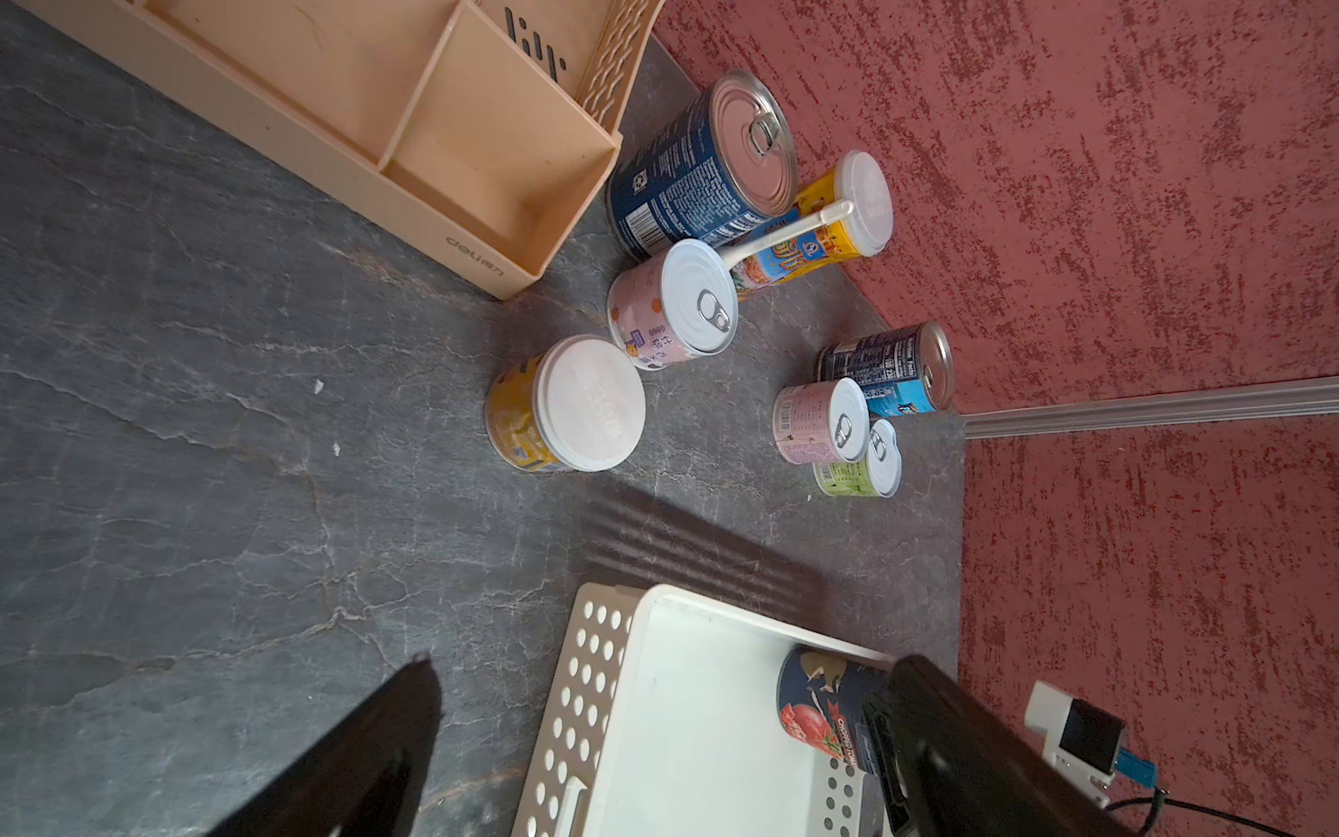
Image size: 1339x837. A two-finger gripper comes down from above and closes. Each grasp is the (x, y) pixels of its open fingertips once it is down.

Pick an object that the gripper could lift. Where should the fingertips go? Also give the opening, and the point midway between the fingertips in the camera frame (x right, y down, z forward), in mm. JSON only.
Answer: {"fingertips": [[548, 326], [586, 489]], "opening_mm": 88, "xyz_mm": [-54, -3, 264]}

